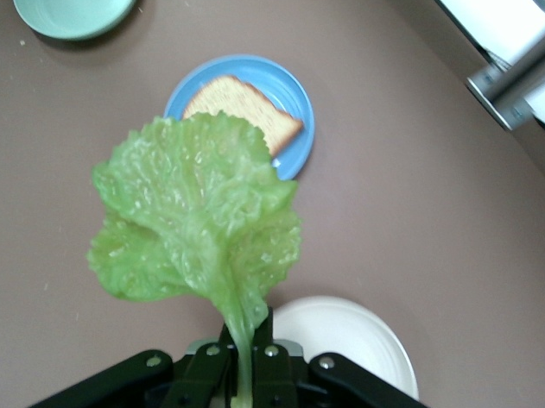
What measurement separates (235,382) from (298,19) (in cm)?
49.0

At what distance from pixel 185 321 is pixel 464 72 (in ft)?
1.625

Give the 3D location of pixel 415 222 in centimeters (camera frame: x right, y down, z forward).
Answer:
(18.0, 2.3, 41.9)

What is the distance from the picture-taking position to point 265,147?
0.151m

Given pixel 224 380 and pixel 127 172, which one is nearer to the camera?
pixel 224 380

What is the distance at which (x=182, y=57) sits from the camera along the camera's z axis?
1.603 ft

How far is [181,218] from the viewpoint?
0.474ft

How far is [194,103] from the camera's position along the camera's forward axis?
1.423 feet

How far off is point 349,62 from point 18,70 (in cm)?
50.1

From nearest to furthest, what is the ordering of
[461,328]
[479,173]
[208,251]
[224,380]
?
[224,380]
[208,251]
[461,328]
[479,173]

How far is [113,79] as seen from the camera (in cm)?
49.5

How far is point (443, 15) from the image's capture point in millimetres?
460

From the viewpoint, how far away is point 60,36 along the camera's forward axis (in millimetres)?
488

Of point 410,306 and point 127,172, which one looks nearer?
point 127,172

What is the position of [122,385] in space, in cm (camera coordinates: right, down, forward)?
(-4.5, 5.4, 9.9)

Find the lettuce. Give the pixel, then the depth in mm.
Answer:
[196, 212], 144 mm

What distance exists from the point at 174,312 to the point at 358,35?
0.454 m

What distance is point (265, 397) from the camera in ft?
0.289
